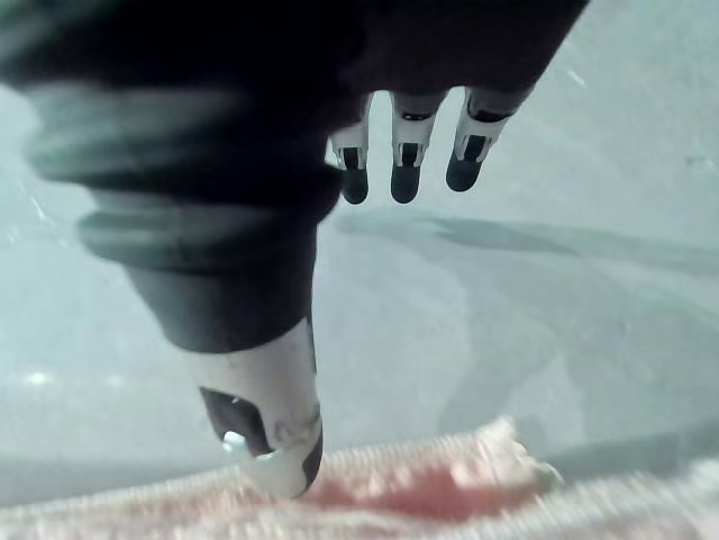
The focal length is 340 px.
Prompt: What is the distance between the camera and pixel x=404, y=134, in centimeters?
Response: 16.0 cm.

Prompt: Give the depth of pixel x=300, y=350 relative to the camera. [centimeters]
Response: 7.6 cm.

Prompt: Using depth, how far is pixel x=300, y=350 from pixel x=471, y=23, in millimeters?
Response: 72 mm.

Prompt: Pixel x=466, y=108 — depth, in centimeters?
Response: 14.1 cm.

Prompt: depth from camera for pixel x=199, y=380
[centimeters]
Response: 7.0 cm.

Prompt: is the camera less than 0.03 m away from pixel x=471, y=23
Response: Nope.

